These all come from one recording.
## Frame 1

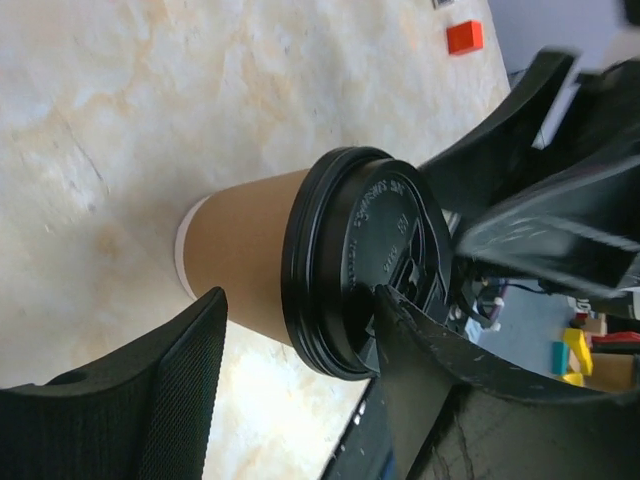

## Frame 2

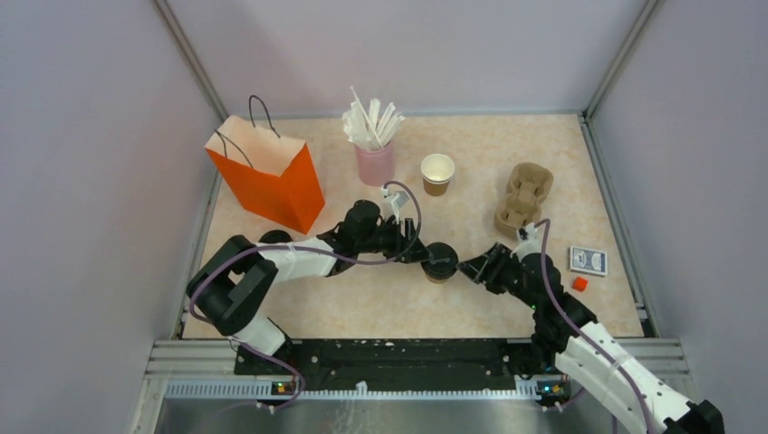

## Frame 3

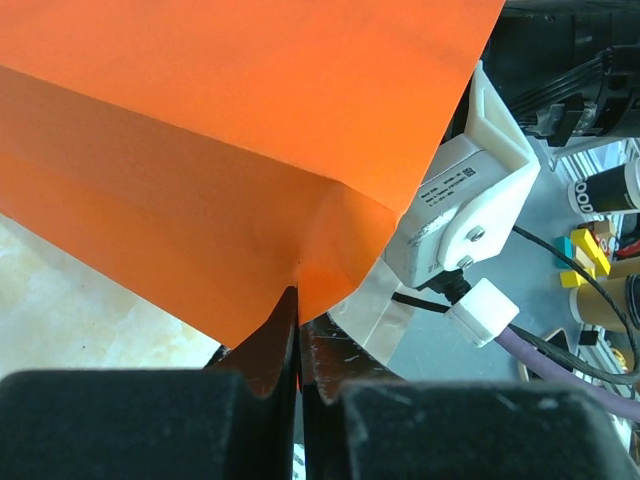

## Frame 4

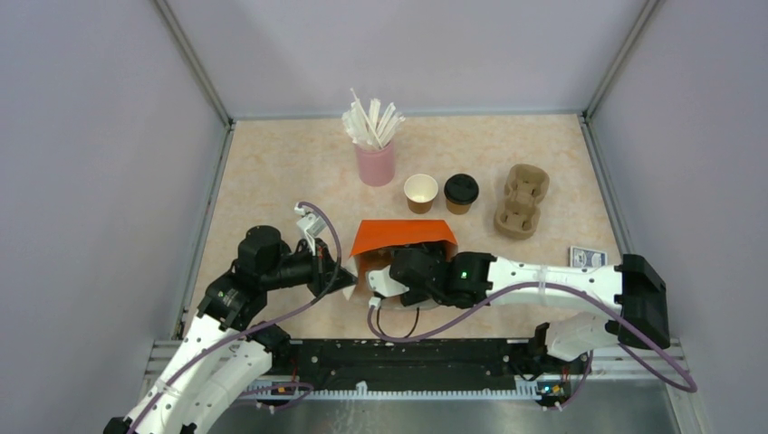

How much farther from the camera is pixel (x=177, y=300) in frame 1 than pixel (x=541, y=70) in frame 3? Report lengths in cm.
3.1
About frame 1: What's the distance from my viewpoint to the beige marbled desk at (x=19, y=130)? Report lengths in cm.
15.5
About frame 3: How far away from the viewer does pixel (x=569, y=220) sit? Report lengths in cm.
79.7
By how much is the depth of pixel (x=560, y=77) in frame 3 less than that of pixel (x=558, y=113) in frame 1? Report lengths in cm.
7.4
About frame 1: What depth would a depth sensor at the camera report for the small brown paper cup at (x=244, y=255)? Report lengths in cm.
15.9
